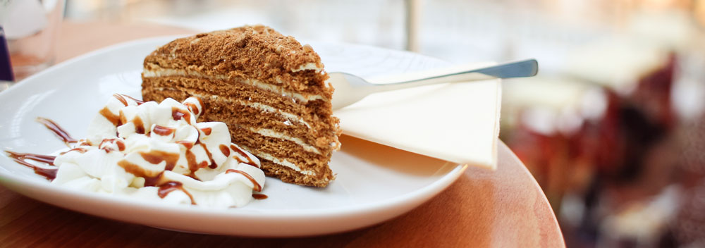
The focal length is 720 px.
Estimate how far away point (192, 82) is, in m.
0.40
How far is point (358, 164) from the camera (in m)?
0.36
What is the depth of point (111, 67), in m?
0.45
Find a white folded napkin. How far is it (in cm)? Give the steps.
Position in the image: (432, 118)
Endpoints: (335, 114), (498, 121)
Size in the image = √((498 - 335)² + (121 - 114)²) = 163 px
Actual size ≈ 8.3 cm
Depth = focal length × actual size / size in the image = 720 × 8.3 / 163 = 36.7 cm
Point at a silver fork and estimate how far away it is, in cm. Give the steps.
Position in the image: (365, 88)
Endpoints: (333, 94), (537, 67)
Size in the image = √((537 - 333)² + (94 - 67)²) = 206 px
Actual size ≈ 11.6 cm
Depth = focal length × actual size / size in the image = 720 × 11.6 / 206 = 40.5 cm
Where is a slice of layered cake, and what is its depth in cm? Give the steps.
Position in the image: (254, 96)
Endpoints: (167, 44), (339, 146)
Size in the image = √((339 - 167)² + (146 - 44)²) = 200 px
Actual size ≈ 10.4 cm
Depth = focal length × actual size / size in the image = 720 × 10.4 / 200 = 37.4 cm
